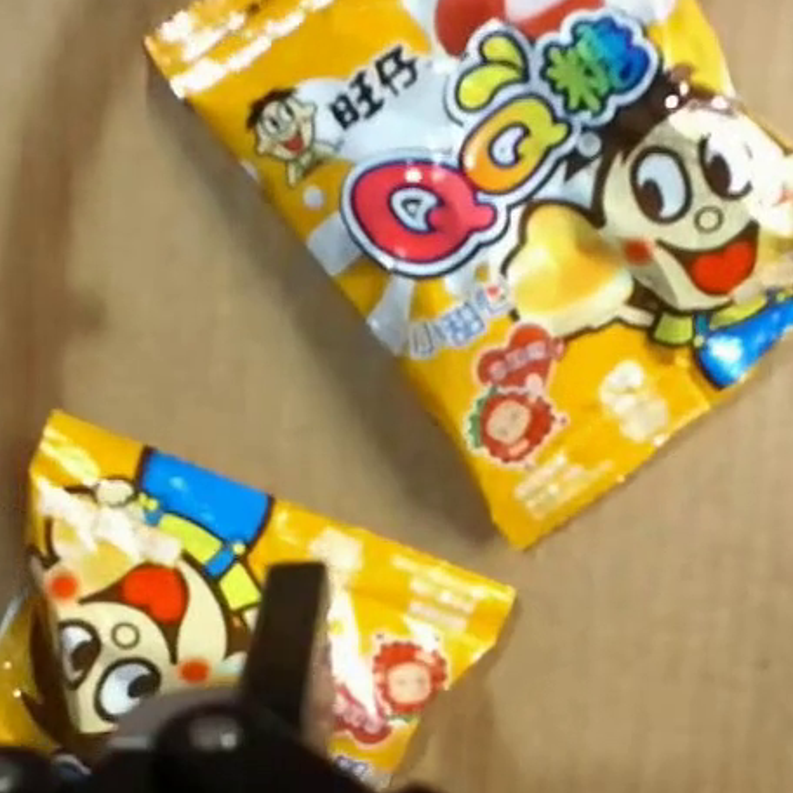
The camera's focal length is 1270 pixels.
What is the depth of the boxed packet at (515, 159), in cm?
21.9
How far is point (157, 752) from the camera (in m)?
0.113
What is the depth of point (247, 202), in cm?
23.0
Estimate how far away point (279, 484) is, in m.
0.241
